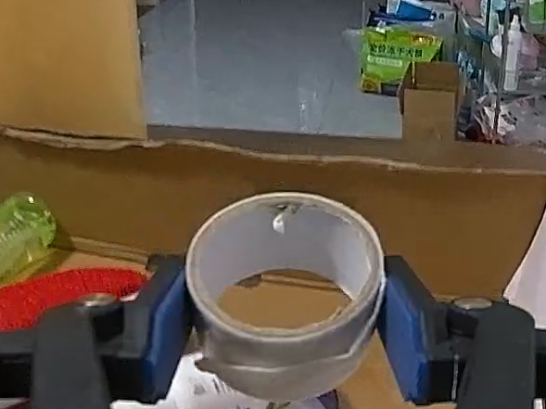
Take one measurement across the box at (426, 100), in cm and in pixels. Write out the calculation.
True span ≈ 18.0 cm
Endpoints: (398, 99), (459, 102)
Span in the image = √((459 − 398)² + (102 − 99)²) = 61 px
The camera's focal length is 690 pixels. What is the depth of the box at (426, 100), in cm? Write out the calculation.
Depth = focal length × true span / span in the image = 690 × 18.0 / 61 = 203.6 cm
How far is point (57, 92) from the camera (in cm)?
37.9
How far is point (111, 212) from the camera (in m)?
0.331
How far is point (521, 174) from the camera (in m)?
0.280
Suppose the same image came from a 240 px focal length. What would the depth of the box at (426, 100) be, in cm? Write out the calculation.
Depth = focal length × true span / span in the image = 240 × 18.0 / 61 = 70.8 cm
